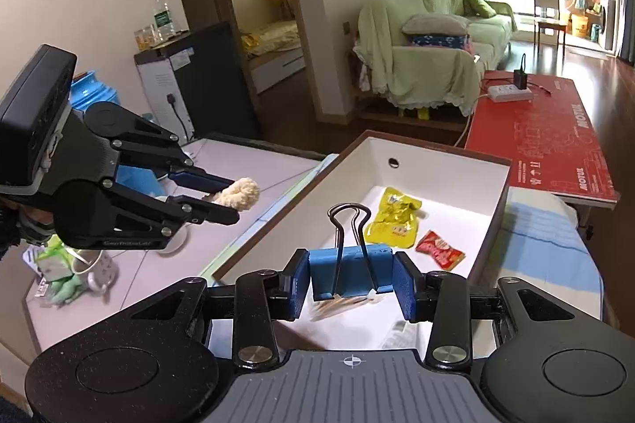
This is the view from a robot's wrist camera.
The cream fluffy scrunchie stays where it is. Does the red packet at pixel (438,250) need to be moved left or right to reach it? Left
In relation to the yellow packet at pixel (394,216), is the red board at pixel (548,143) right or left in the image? Right
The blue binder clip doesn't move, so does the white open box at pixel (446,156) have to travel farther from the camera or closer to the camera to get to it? Closer
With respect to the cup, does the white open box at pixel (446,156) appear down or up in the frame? Up
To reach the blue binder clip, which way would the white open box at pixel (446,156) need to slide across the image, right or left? Left
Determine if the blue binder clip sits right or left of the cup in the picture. Right
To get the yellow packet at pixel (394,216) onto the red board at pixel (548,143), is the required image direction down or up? Up
